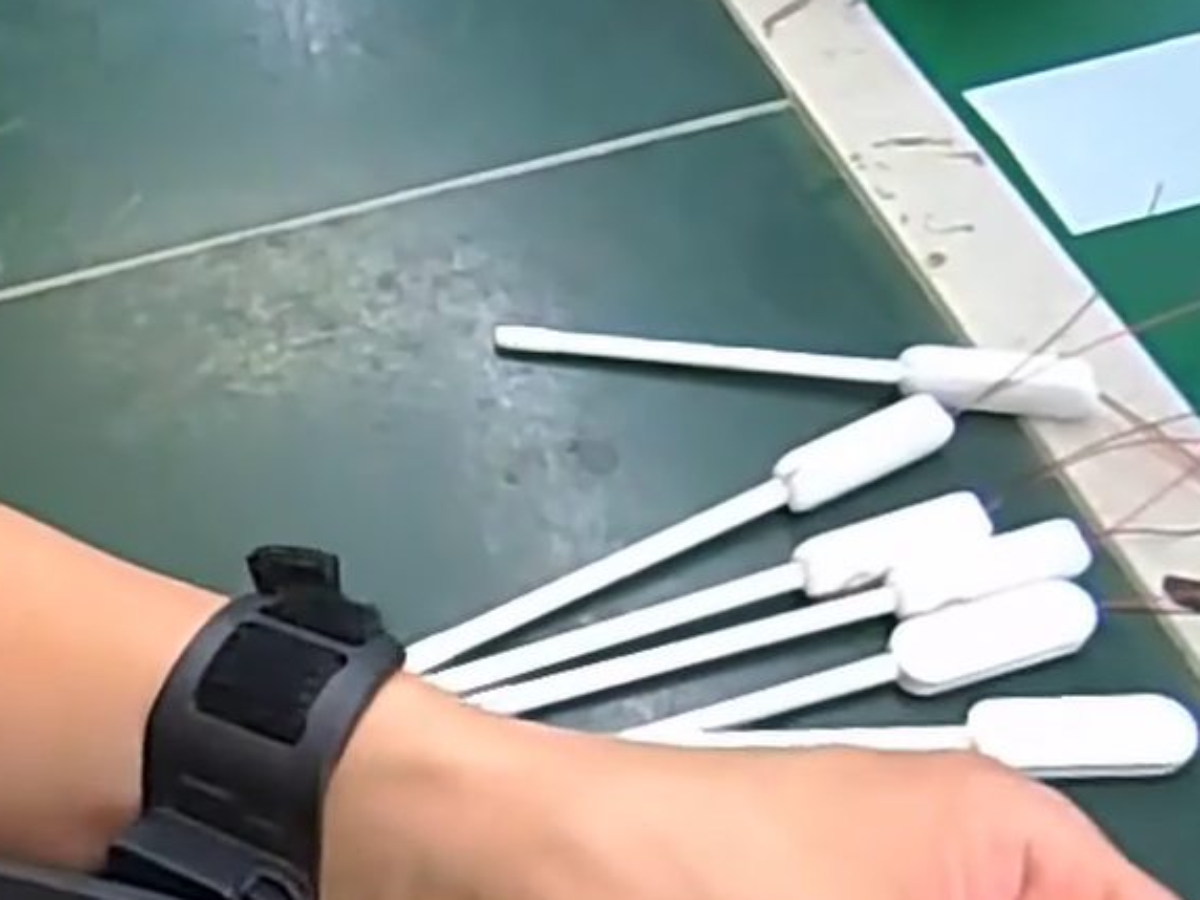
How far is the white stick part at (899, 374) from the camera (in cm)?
37.2
